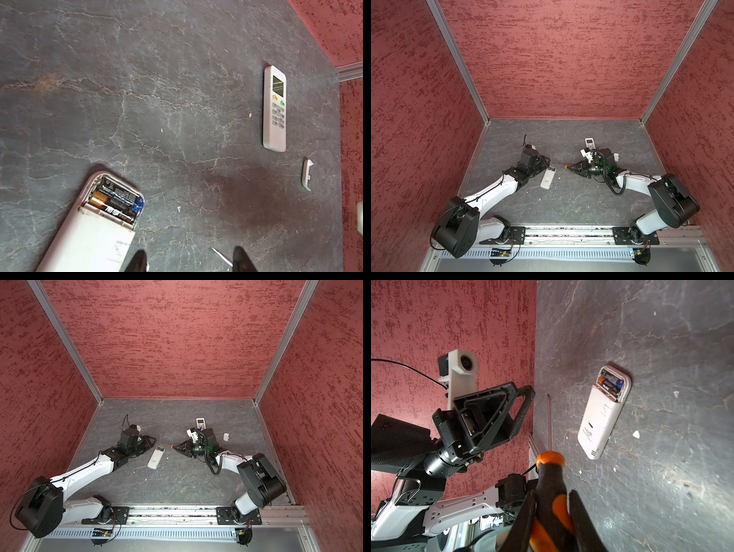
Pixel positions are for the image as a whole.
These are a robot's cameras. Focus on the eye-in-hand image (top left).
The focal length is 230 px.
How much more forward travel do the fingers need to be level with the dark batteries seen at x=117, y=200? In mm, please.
About 85mm.

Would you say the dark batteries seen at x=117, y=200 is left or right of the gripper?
Left, that's it.

